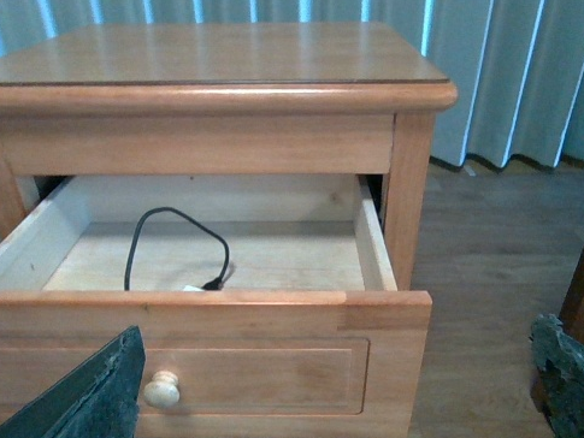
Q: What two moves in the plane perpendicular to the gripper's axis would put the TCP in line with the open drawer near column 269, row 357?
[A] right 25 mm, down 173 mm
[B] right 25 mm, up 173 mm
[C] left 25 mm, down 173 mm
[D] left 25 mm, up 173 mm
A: C
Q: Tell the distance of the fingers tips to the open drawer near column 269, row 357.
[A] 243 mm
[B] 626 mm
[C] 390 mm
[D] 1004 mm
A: A
